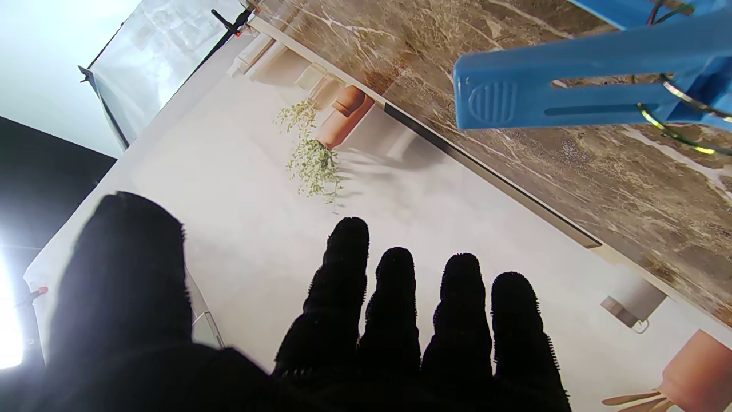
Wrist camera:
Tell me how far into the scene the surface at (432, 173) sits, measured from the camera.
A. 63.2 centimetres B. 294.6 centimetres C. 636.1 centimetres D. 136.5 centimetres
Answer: A. 63.2 centimetres
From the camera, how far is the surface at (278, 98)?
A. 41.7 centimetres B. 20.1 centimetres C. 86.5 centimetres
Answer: C. 86.5 centimetres
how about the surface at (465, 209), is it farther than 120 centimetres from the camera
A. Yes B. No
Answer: B. No
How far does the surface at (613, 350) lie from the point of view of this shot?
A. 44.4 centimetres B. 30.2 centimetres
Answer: A. 44.4 centimetres
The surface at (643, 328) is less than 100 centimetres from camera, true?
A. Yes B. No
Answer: A. Yes
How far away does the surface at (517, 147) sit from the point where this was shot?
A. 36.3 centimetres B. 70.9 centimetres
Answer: A. 36.3 centimetres
